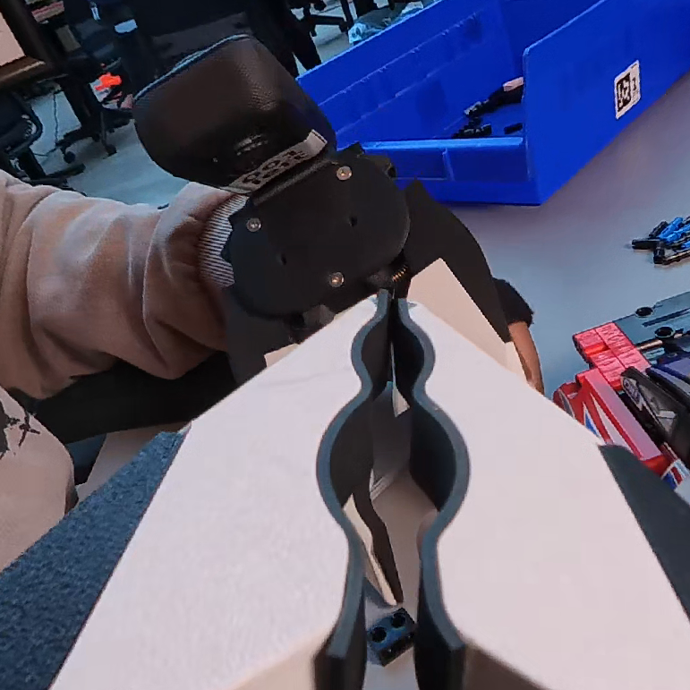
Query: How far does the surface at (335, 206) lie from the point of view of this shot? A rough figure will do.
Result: 28 cm
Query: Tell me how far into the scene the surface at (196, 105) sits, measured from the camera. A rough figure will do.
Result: 20 cm
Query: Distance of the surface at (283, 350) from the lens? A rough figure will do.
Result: 27 cm
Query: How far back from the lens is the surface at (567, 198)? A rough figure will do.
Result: 48 cm
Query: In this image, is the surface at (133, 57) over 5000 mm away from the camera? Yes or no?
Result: no
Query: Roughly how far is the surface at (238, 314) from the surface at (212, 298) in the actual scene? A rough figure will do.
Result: 10 cm
